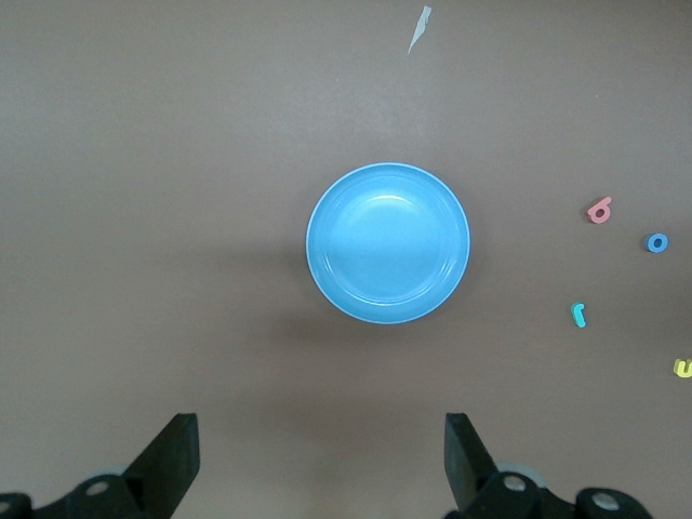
> Give the fingertip-relative position of the blue plate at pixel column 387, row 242, gripper frame.
5.7 cm to the right, 5.7 cm up, 36.5 cm forward
